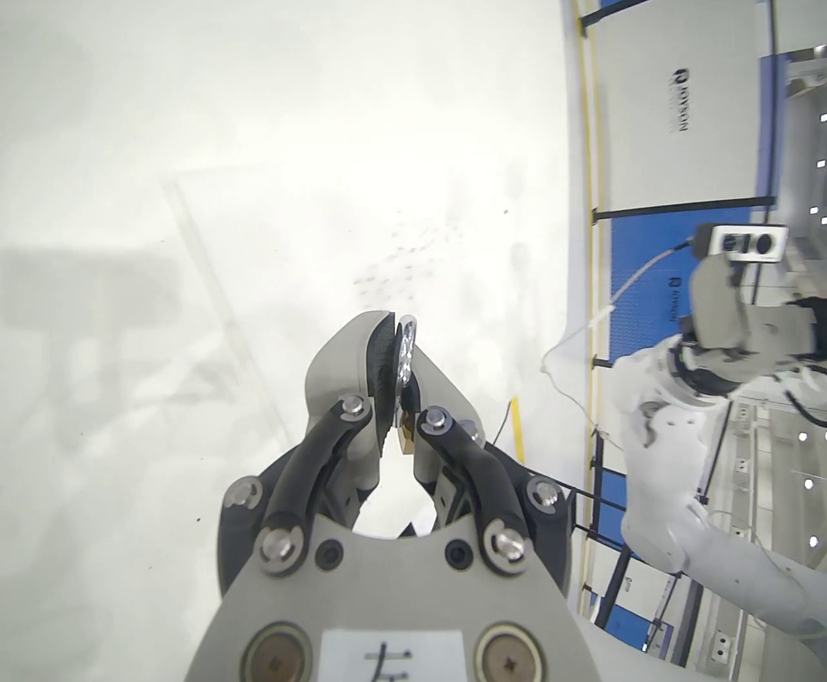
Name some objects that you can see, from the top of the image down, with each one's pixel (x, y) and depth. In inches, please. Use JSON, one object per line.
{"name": "white partition panel", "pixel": [679, 79], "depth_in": 71.1}
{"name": "blue partition panel", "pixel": [649, 312], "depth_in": 100.9}
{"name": "white partition panel", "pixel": [641, 593], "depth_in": 133.2}

